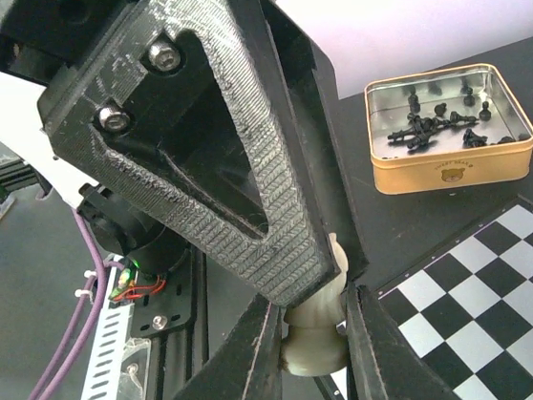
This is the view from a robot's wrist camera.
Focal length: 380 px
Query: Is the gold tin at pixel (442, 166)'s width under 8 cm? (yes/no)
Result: no
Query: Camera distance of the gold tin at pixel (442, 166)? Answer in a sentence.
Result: Looking through the camera, the gold tin at pixel (442, 166) is about 43 cm away.
